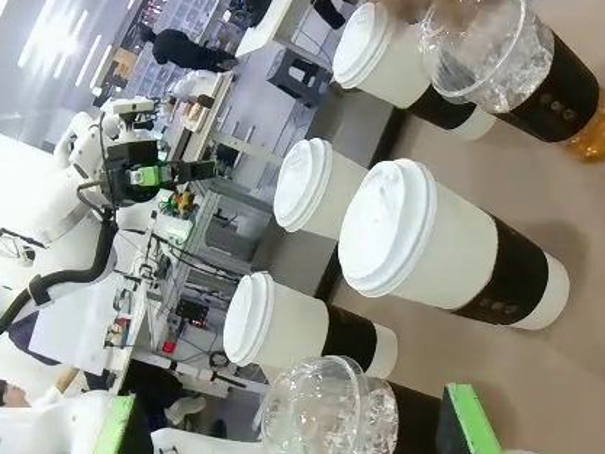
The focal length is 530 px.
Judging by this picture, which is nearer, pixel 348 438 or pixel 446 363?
pixel 348 438

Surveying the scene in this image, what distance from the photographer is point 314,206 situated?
45.0cm

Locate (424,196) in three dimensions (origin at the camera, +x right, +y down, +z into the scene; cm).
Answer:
(6.8, -1.7, 29.1)

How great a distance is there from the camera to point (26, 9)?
4114 mm

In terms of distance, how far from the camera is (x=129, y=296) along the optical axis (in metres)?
2.556

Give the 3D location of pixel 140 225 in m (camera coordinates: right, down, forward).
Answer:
(-0.766, -0.009, 2.405)

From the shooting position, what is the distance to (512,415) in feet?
1.186

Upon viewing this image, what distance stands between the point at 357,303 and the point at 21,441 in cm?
59.5

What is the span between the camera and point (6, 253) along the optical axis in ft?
7.901

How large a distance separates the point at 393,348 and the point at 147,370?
8.379 ft

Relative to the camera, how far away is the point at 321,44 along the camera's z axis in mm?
4236

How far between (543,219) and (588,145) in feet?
0.249

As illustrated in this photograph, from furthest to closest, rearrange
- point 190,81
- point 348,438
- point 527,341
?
1. point 190,81
2. point 527,341
3. point 348,438

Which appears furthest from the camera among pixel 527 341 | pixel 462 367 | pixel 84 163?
pixel 84 163

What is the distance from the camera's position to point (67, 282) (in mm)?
755

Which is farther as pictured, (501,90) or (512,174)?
(512,174)

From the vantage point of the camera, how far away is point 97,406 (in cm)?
81.7

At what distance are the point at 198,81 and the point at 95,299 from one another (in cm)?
114.4

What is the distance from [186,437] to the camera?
845 millimetres

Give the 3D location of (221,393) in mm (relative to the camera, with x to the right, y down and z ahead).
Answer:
(-527, 1053, 3212)

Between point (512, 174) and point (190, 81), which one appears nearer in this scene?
point (512, 174)

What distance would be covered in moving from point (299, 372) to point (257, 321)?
13.0cm

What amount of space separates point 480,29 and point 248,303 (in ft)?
0.968
